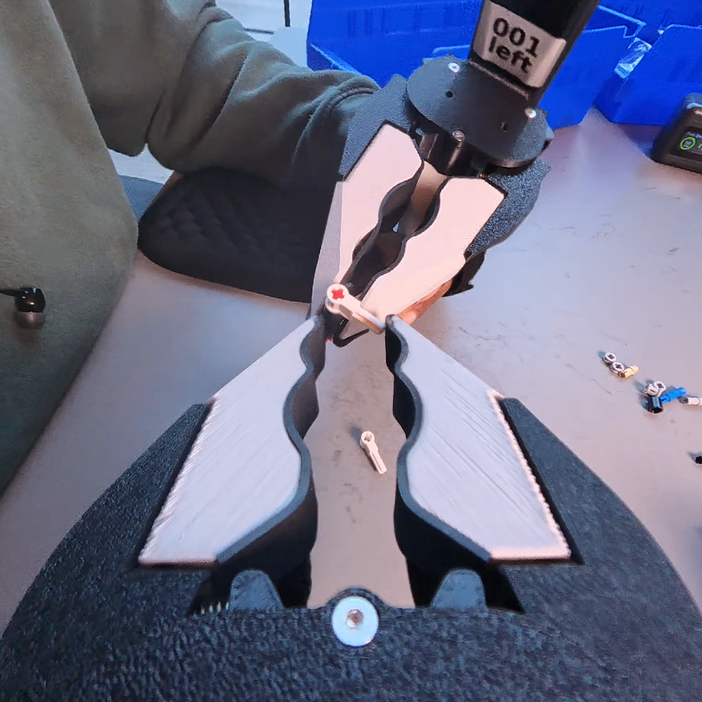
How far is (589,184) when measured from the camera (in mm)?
421

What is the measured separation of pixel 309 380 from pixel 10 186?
0.22m

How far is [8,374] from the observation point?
0.20 metres

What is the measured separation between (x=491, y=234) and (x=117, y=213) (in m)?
0.25

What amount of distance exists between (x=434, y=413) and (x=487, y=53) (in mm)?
194

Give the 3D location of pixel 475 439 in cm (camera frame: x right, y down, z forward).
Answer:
(2.6, 1.9, 8.4)

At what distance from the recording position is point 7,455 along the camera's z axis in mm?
198

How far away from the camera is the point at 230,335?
0.888 ft

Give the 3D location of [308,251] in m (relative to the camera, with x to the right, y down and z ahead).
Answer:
(-0.030, -0.072, 0.299)

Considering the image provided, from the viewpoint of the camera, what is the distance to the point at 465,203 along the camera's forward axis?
181 millimetres

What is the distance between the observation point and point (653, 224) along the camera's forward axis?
1.253ft

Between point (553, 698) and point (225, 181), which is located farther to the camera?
point (225, 181)

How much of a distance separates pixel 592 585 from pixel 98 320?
0.29m

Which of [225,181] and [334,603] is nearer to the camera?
[334,603]

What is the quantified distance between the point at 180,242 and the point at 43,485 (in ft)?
0.57

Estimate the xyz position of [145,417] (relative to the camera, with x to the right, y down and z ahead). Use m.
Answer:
(-0.116, 0.038, 0.231)

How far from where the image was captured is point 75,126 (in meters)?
0.26

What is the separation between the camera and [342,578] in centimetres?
18.5

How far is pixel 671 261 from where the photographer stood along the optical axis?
0.35 m

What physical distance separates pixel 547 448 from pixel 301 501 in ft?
0.17
